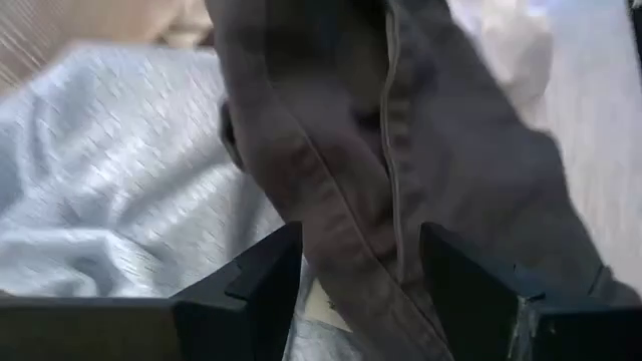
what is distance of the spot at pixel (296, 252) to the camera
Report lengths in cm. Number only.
9.3

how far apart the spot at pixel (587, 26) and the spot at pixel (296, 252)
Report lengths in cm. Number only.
48.6

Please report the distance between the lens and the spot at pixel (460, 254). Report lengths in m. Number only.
0.079

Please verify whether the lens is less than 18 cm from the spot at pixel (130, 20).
No

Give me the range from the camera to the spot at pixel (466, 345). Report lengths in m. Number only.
0.076

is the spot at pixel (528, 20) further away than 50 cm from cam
No

